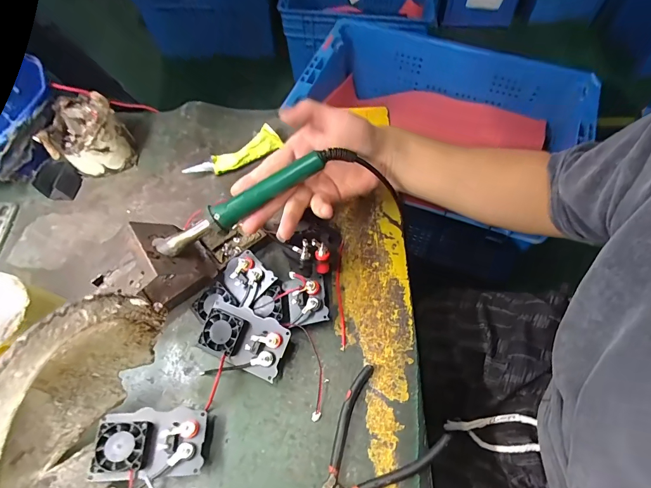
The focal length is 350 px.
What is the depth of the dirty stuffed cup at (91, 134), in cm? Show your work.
Opposite edges: (33, 138), (132, 138)
Real size ≈ 12.9 cm
Size in the image = 132 − 33 = 99 px
Depth = focal length × real size ÷ size in the image = 350 × 12.9 ÷ 99 = 45.6 cm
